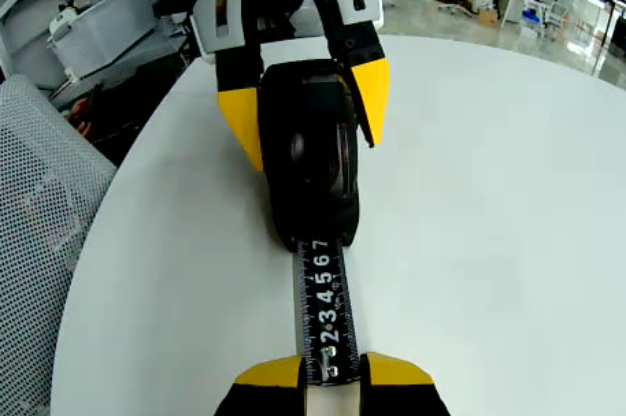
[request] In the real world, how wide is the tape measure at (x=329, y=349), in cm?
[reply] approximately 2.2 cm
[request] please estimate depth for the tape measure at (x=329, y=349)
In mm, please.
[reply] approximately 116 mm
